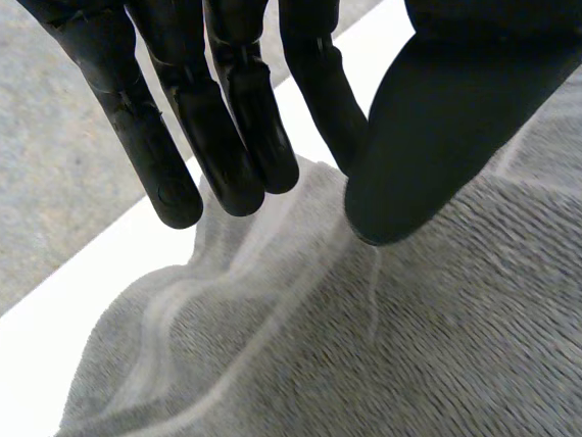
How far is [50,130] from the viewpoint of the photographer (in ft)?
1.796

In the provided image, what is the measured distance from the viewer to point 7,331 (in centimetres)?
50.3

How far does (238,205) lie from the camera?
13.2 cm

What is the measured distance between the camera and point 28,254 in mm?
565

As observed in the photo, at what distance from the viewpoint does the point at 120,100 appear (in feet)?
0.376

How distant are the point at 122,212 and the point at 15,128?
0.574 feet

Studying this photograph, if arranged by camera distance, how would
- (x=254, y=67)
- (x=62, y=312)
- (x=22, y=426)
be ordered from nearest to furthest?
(x=254, y=67)
(x=22, y=426)
(x=62, y=312)

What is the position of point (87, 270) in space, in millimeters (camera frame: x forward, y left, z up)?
(517, 262, -67)

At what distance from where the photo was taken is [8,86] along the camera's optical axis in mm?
514

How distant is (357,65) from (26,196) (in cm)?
49.7

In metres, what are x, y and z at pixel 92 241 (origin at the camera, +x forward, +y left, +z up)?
(0.598, 0.296, -0.034)

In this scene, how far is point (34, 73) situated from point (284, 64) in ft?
1.242

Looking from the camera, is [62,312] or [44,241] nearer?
[62,312]

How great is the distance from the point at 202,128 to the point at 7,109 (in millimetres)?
530

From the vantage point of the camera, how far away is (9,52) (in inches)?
19.94

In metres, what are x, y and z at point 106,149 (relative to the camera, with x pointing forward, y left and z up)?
(0.588, 0.270, 0.101)

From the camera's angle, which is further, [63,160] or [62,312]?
[63,160]

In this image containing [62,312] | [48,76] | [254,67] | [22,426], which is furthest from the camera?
[48,76]

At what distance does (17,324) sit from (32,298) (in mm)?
52

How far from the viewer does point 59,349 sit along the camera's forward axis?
0.386 meters

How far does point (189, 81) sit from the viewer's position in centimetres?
12.4

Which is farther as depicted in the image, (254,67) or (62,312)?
(62,312)

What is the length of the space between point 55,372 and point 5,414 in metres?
0.051
